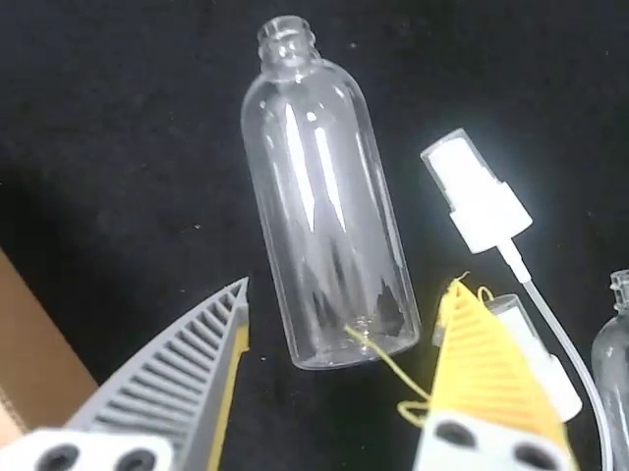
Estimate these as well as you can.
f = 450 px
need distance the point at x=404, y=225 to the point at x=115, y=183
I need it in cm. 11.5 centimetres.
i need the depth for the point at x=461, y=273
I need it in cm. 17.5 centimetres.
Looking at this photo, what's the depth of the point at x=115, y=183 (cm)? 17.6 centimetres.
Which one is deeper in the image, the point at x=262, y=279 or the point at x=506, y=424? The point at x=262, y=279.
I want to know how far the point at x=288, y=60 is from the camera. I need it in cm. 16.3 centimetres.
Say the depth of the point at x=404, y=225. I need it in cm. 17.7 centimetres.
